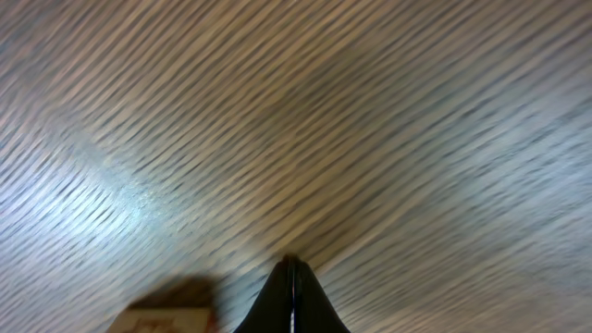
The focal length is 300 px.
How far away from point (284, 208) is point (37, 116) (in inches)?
2.88

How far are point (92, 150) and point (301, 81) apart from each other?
0.203 ft

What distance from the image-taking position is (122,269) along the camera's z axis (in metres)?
0.095

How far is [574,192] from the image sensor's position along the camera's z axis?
0.296 feet

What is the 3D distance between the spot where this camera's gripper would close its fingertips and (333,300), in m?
0.018

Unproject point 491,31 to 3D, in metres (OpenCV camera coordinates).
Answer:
(0.052, -0.035, 0.077)

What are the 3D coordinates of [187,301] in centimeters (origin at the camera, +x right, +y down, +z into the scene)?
(-3.5, 4.5, 9.9)

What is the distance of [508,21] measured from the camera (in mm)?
77

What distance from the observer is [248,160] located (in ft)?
0.282

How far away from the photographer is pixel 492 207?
0.299 feet

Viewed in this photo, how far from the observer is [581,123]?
0.277 ft

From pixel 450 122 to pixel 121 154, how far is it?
94 mm

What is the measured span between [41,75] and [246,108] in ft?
0.180

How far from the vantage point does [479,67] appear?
80mm

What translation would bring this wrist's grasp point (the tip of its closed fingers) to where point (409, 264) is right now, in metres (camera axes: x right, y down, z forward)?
(0.038, -0.003, 0.001)

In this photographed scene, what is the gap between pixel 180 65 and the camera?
79 millimetres

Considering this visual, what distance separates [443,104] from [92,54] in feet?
0.312

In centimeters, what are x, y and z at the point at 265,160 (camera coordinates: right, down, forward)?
(-0.8, -0.1, 8.6)

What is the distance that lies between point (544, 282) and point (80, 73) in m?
0.155

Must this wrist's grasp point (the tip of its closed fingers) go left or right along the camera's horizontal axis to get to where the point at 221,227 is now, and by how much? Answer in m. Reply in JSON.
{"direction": "left", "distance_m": 0.022}

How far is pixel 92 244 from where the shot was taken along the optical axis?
93mm
